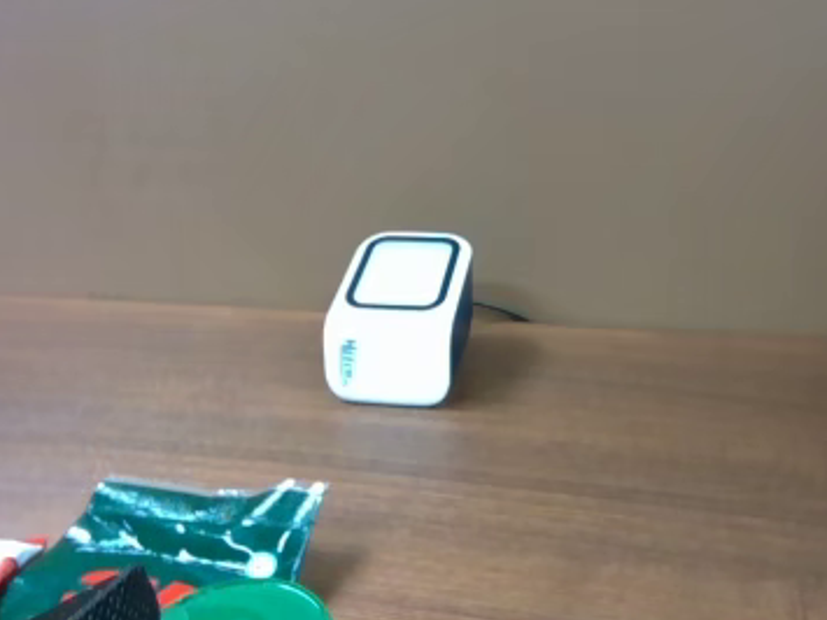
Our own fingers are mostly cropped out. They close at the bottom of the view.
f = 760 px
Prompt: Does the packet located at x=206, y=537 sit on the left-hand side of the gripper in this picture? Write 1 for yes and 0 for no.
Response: 1

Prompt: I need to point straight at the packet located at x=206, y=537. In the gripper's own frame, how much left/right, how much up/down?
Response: You'd move 15.5 cm left and 17.0 cm down.

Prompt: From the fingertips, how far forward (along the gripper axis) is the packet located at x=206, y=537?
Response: Around 21.9 cm to go.

